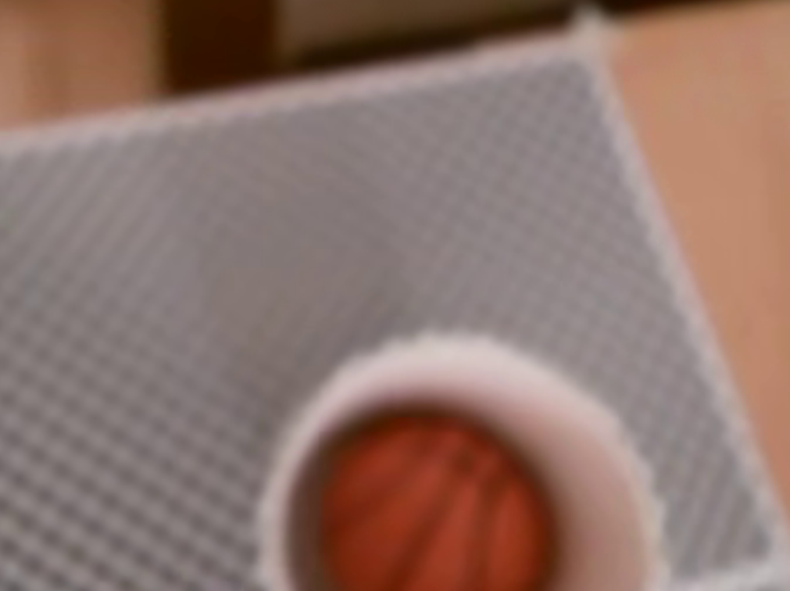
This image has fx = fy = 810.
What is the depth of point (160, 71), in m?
0.538
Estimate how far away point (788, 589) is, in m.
0.285
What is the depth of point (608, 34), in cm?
34.1
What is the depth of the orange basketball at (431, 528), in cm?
21.6
